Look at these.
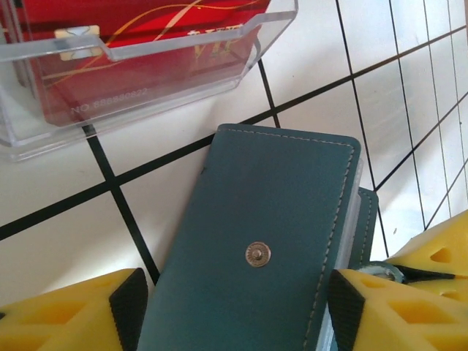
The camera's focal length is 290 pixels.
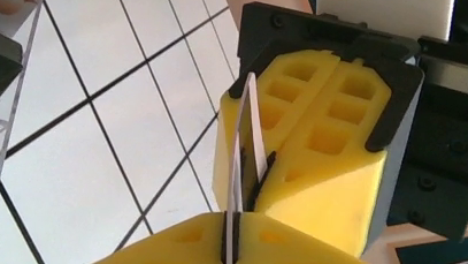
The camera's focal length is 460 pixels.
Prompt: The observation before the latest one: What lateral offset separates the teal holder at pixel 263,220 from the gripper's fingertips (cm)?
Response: 1 cm right

